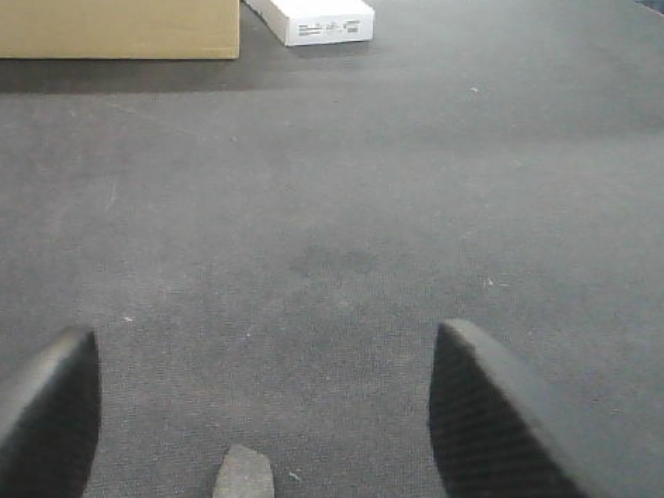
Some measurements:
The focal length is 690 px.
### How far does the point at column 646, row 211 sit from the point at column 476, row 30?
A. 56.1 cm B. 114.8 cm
A.

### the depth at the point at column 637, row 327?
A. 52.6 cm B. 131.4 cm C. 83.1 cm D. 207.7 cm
A.

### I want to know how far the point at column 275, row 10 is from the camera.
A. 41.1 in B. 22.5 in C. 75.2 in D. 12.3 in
A.

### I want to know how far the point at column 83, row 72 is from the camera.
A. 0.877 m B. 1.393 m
A.

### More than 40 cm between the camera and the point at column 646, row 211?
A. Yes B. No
A.

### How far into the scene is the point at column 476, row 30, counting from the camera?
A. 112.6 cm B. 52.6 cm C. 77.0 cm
A.

